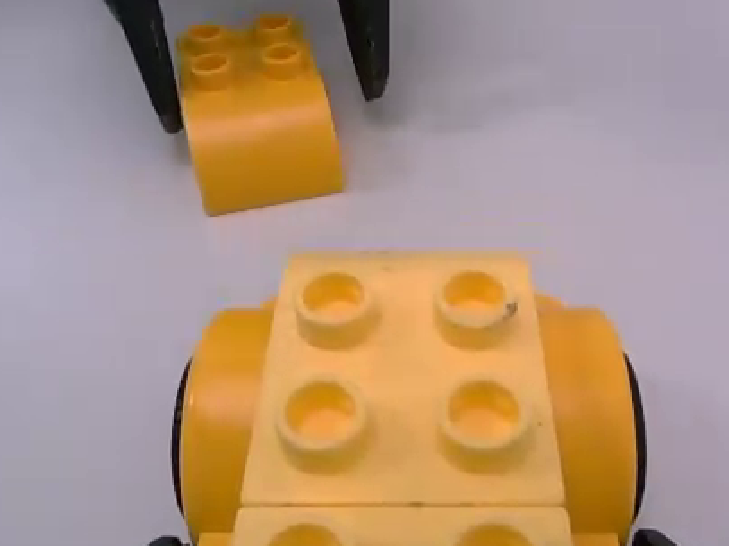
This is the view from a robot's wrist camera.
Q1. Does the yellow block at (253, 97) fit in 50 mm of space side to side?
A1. Yes

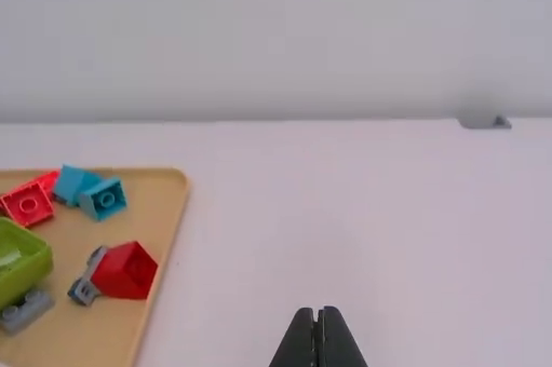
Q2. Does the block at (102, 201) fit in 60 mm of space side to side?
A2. Yes

